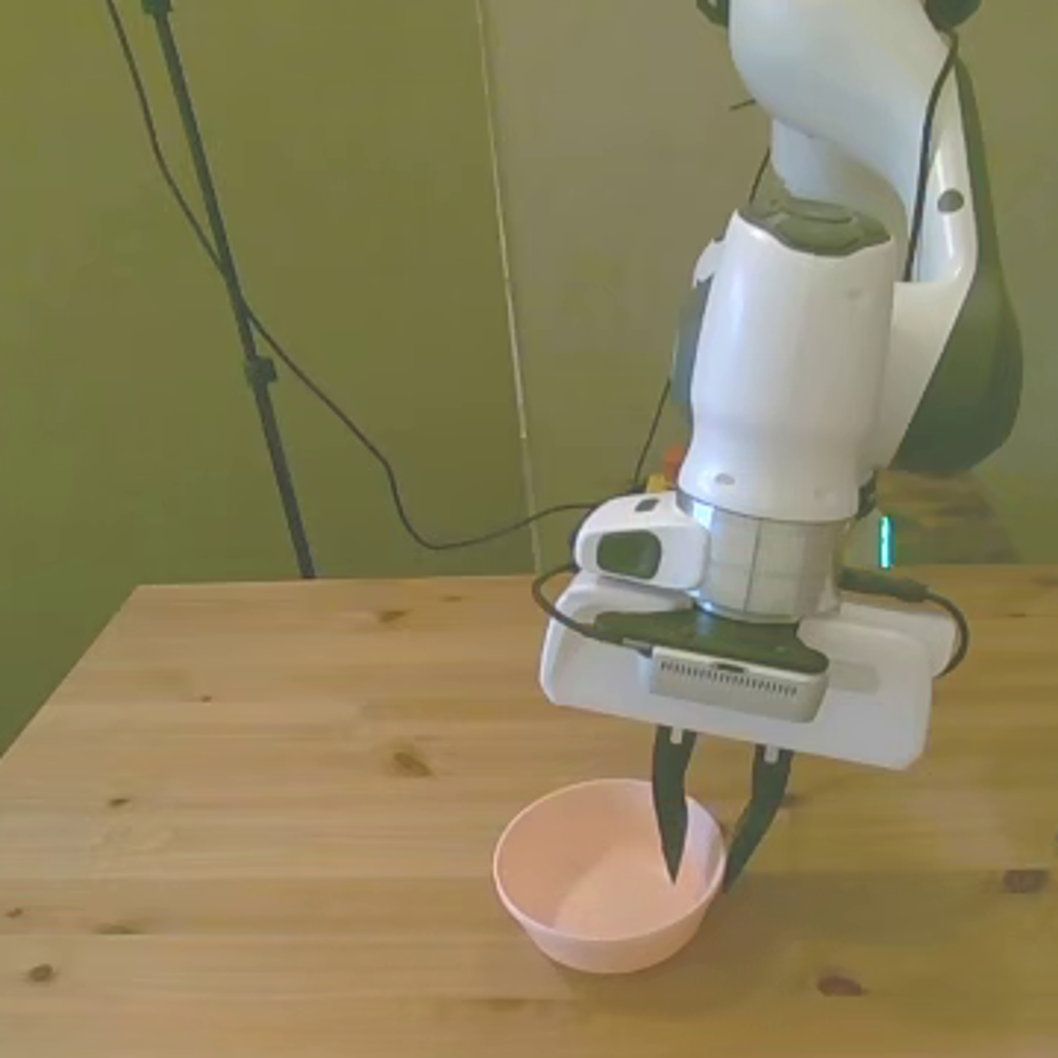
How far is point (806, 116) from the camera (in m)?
0.681
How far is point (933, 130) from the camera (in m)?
0.635
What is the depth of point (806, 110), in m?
0.677
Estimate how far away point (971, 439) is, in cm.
58.6
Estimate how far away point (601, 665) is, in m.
0.591
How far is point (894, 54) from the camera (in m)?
0.636
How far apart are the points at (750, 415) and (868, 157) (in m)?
0.271
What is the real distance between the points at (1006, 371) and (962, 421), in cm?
3.2
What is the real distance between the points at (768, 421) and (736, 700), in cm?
14.7
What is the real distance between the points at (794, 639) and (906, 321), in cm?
16.8
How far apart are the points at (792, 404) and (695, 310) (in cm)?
9.4
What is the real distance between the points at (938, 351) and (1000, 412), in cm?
4.5
